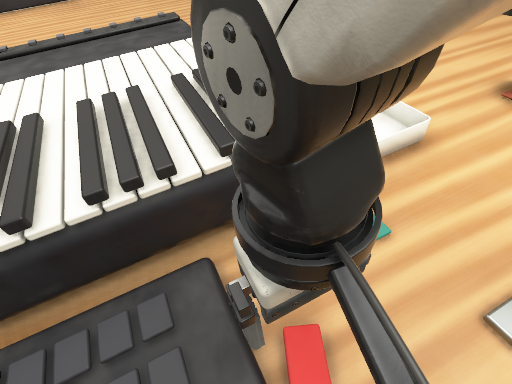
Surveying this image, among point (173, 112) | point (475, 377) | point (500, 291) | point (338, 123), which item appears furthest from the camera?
point (173, 112)

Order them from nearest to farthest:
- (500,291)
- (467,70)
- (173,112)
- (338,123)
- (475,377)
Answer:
(338,123) < (475,377) < (500,291) < (173,112) < (467,70)

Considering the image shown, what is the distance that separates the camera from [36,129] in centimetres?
35.0

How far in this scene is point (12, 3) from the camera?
1447 millimetres

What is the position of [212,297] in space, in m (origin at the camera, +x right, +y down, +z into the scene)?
(-0.043, 0.103, 0.281)

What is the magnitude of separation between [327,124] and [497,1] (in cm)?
4.0

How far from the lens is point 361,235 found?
12.5cm

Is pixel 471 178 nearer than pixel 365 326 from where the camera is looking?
No

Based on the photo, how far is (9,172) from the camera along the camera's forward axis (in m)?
0.32

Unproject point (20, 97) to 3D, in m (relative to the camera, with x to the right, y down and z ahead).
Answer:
(-0.380, -0.152, 0.462)

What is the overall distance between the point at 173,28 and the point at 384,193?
0.61 m

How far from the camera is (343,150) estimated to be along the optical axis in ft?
0.33

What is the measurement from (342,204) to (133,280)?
0.972ft

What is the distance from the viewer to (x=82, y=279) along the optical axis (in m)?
0.30

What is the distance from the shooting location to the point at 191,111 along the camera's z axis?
1.191ft

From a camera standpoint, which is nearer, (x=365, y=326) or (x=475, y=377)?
(x=365, y=326)

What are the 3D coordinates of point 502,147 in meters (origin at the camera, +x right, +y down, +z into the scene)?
(0.368, -0.066, 0.428)

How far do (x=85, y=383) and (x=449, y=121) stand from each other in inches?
23.57

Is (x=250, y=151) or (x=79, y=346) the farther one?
(x=79, y=346)

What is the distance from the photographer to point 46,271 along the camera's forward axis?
275mm

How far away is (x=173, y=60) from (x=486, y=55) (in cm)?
68.5

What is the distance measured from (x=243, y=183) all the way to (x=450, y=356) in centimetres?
25.9

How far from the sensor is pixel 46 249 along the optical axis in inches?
10.38
